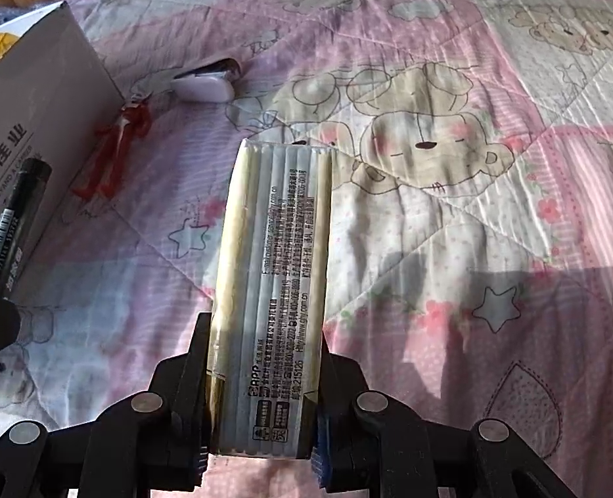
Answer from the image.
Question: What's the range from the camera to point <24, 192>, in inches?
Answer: 5.0

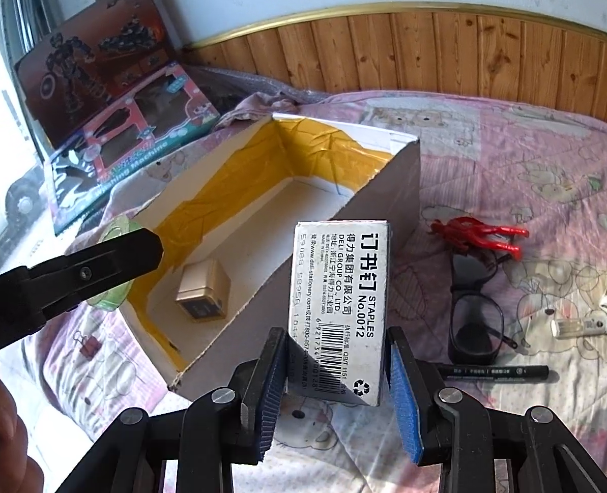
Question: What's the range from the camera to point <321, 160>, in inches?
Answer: 16.3

